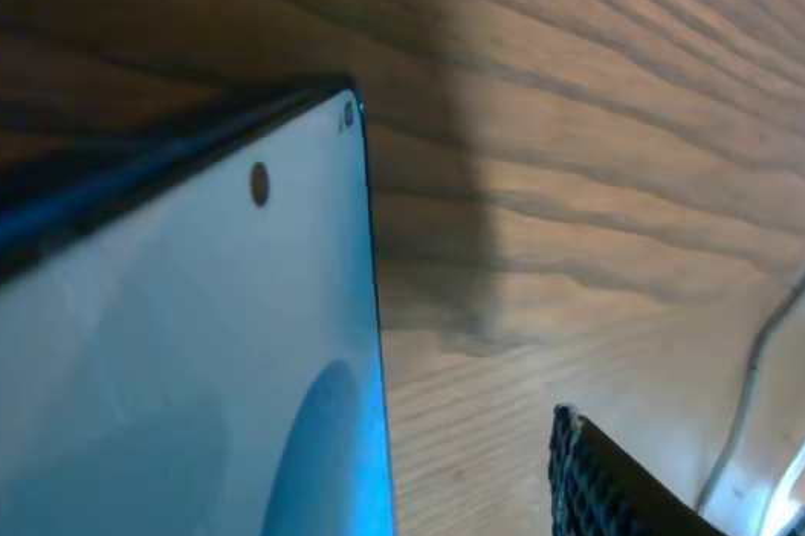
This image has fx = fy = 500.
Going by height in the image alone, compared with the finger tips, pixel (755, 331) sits higher.
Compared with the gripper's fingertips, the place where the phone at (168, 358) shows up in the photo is higher.
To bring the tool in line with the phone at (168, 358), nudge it left.
